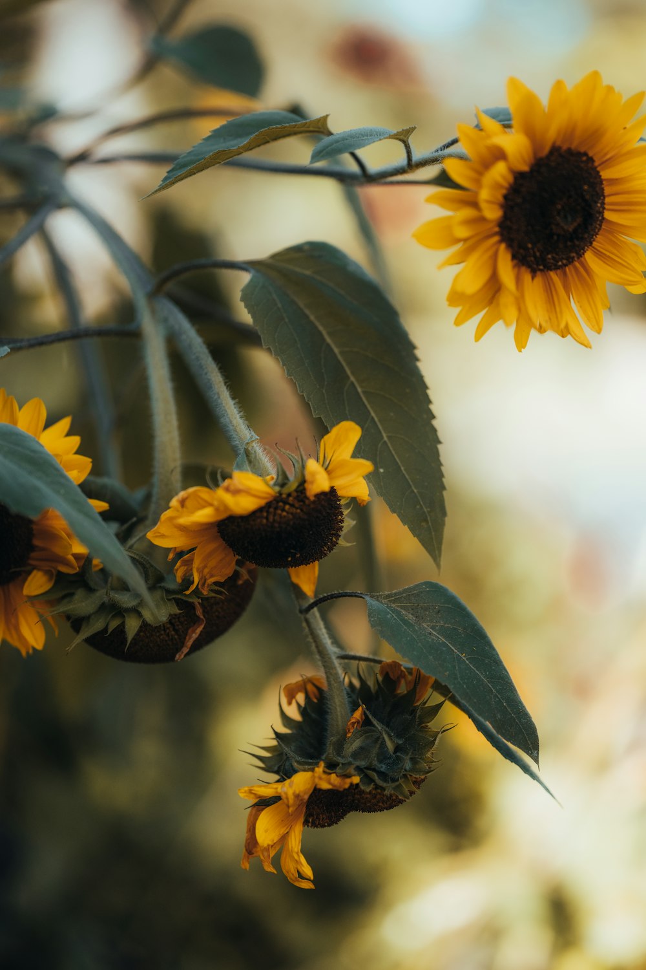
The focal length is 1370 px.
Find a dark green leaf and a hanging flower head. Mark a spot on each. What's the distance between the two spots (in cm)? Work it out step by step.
Dark green leaf: at (354, 370), depth: about 54.4 cm
Hanging flower head: at (339, 764), depth: about 47.6 cm
Difference in the image plane: about 14.3 cm
Depth difference = 54.4 - 47.6 = 6.8 cm
Distance = sqrt(difference in the image plane^2 + depth difference^2) = sqrt(14.3^2 + 6.8^2) = 15.8 cm
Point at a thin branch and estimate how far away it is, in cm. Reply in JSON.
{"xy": [87, 363], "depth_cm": 79.7}
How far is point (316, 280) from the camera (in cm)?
56.5
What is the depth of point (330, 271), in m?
0.565
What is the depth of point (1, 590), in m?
0.523
